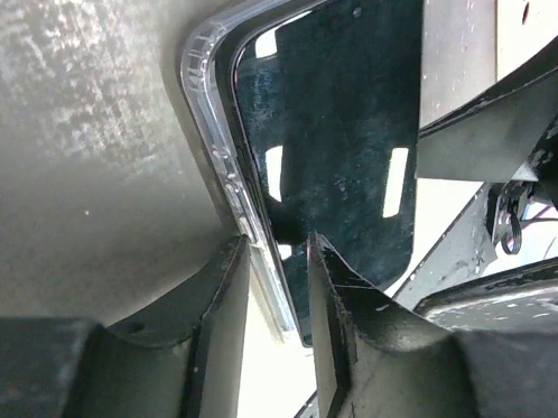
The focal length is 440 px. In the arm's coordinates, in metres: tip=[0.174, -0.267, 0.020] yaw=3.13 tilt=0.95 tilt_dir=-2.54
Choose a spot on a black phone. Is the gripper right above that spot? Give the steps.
Black phone: pixel (318, 76)
Going straight down, the gripper lands at: (276, 245)
Offset right in the image ≈ 0.001 m
Offset up in the image ≈ 0.057 m
Image right, in the arm's axes = (cos(yaw), sin(yaw)) = (cos(3.13), sin(3.13)) = (-1.000, 0.012)
Image up, in the arm's axes = (-sin(yaw), cos(yaw)) = (-0.012, -1.000)
Move = offset right × image right + offset up × image up = 0.001 × (-1.000, 0.012) + 0.057 × (-0.012, -1.000) = (-0.002, -0.057) m
New position = tip + move = (0.174, -0.267) + (-0.002, -0.057) = (0.172, -0.324) m
Distance to move = √((-0.002)² + (-0.057)²) = 0.057 m
Lined up (within 0.02 m)? 0.057 ≥ 0.02, so no
